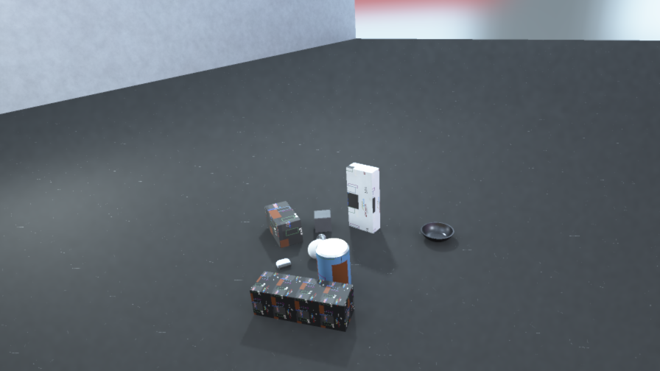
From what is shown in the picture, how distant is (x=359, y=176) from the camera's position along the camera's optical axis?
1.115 meters

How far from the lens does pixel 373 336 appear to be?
817 mm

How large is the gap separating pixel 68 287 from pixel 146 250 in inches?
7.95

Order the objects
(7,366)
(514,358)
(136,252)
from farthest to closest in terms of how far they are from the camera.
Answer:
(136,252)
(7,366)
(514,358)

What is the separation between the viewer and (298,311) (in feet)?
2.789

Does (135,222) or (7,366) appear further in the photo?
(135,222)

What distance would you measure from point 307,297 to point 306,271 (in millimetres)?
187

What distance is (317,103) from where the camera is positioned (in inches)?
101.93

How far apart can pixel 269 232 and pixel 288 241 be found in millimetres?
103

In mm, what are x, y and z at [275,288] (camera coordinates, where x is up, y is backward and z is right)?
(-214, -866, -114)

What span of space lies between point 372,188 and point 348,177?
0.249 feet

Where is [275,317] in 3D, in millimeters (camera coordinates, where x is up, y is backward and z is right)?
(-278, -879, -115)

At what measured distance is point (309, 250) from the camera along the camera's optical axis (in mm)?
1053

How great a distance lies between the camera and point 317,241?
105.4cm

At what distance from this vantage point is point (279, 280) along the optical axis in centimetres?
89.0

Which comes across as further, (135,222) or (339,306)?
(135,222)

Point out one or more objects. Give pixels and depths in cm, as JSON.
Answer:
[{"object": "box", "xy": [363, 196], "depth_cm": 113.4}, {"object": "can", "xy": [334, 260], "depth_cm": 88.9}, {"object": "cube", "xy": [323, 221], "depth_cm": 117.1}, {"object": "bowl", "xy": [437, 231], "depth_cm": 114.1}]

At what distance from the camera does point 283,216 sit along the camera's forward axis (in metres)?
1.140
